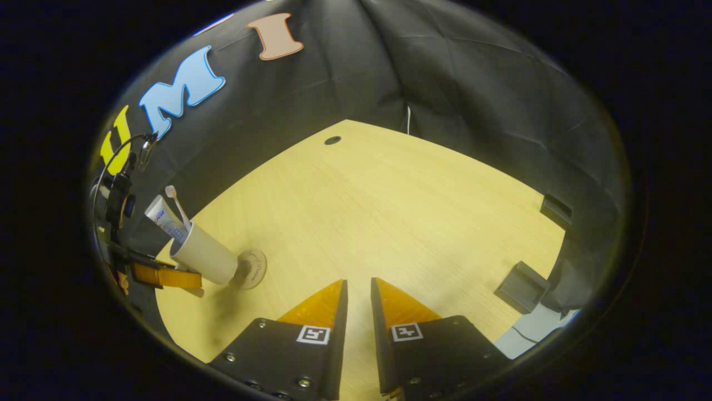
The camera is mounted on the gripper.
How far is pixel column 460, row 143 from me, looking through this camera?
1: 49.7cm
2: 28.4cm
1
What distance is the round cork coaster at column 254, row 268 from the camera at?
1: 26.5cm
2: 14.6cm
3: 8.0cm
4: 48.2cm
1
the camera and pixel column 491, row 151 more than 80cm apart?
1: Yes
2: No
2
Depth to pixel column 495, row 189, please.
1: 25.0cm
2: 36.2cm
1
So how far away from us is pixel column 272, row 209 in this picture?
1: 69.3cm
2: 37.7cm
2
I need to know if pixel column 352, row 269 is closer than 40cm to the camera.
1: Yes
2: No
1
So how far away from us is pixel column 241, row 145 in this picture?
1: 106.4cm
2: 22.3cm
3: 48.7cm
3
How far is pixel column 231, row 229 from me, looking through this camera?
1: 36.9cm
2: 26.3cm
1
